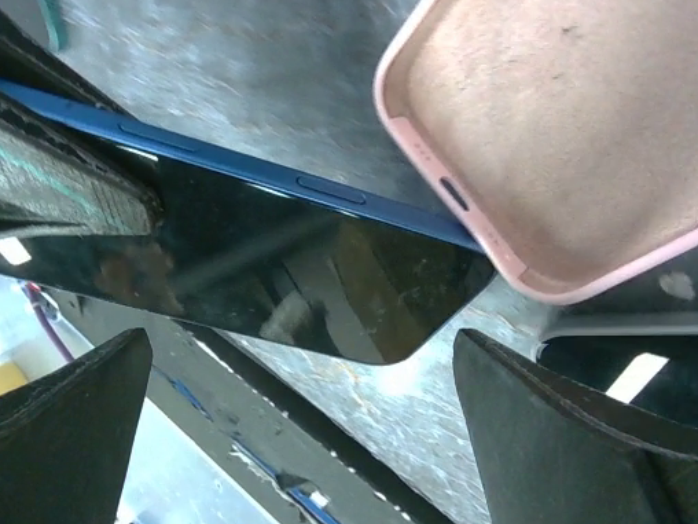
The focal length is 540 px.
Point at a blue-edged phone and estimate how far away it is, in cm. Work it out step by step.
Pixel: (128, 132)
Opposite edges: (10, 97), (475, 241)
Apparent span = sqrt((475 - 10)^2 + (241 - 97)^2) = 487 px
Physical span ≈ 11.3 cm
Depth = focal length * physical span / apparent span = 540 * 11.3 / 487 = 12.5 cm
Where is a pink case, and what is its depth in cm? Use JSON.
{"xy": [565, 77], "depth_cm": 11.5}
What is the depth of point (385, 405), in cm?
22.1
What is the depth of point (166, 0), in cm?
19.1
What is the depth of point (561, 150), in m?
0.123
